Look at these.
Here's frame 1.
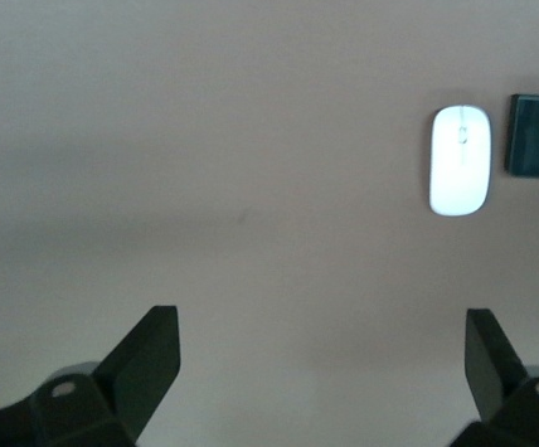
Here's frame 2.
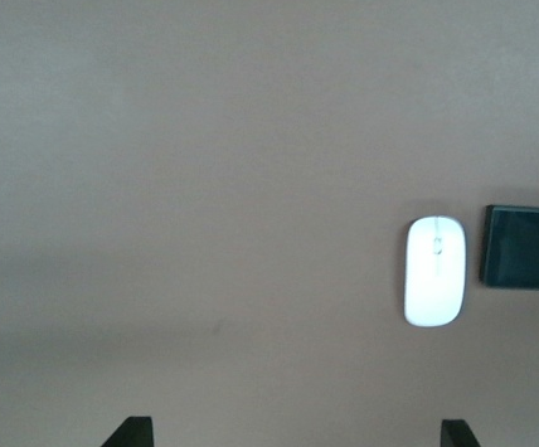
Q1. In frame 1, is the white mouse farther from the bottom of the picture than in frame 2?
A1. Yes

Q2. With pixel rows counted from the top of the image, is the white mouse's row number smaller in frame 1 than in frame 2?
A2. Yes

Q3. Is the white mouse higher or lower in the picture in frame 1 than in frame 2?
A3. Higher

